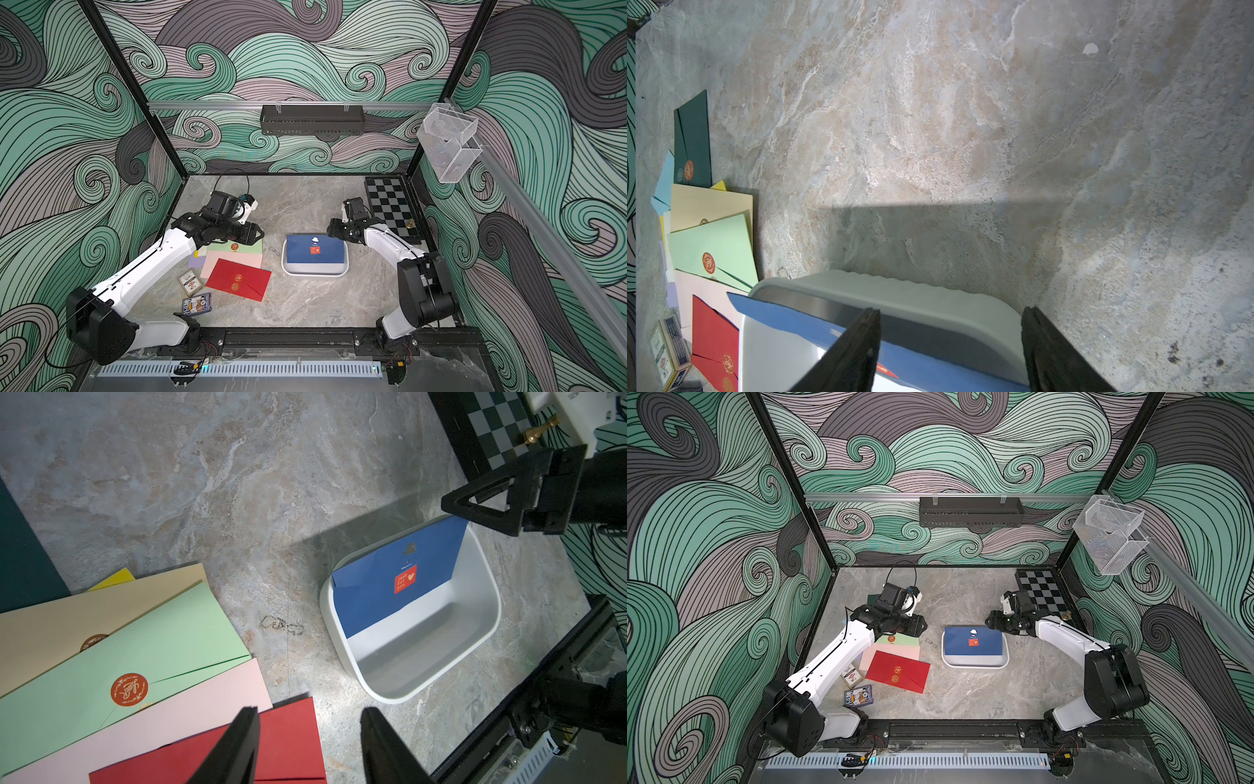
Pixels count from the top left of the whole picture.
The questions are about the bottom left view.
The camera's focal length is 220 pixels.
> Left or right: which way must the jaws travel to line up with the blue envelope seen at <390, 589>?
Easy: right.
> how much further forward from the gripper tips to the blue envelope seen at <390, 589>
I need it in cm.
The blue envelope seen at <390, 589>: 18.5 centimeters.
